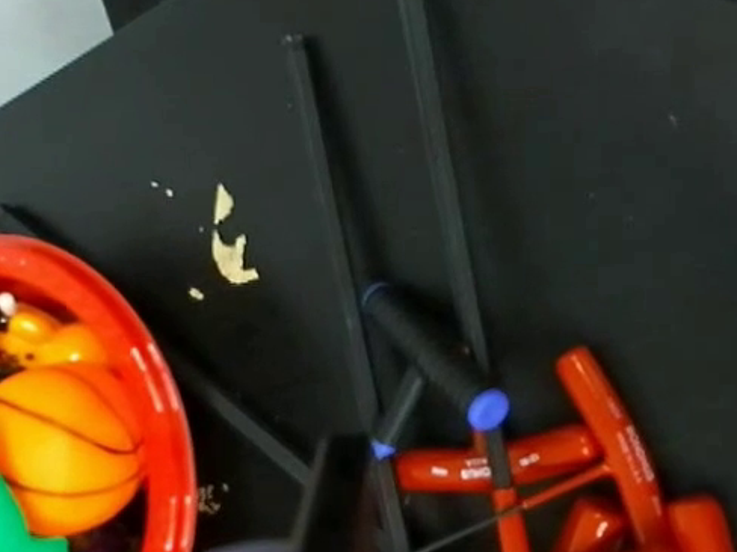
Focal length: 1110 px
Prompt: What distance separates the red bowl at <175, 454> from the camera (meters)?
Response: About 0.391 m.

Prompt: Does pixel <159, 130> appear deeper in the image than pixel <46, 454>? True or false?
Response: True.

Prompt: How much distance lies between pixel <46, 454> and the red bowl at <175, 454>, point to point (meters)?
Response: About 0.043 m.

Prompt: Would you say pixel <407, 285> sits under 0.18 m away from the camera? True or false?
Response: False.

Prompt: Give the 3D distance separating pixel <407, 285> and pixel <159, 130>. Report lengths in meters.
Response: About 0.126 m.

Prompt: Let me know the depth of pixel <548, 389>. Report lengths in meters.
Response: About 0.372 m.

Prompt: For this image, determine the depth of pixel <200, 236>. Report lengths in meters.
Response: About 0.444 m.

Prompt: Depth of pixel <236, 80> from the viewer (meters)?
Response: About 0.433 m.

